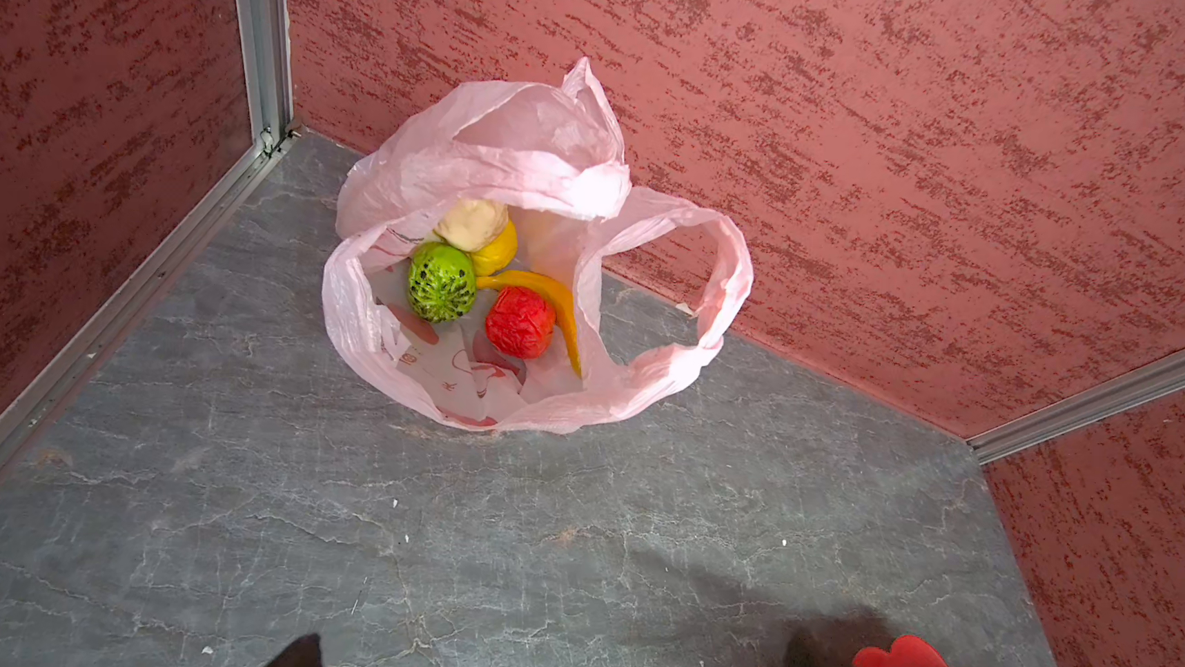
Before the grasp: does the green ball @ (442,279) fit within a 3 centimetres grip aperture? no
What depth does the camera see the plastic bag at? Report lengths in centimetres. Digits only. 16.4
Where along the depth axis is the yellow ball @ (492,265), counting from the camera? Report lengths in centimetres. Digits only. 51.9
Estimate the true distance between the yellow ball @ (492,265) and the plastic bag @ (511,156). Report lengths in centimetres. Digits only. 36.4
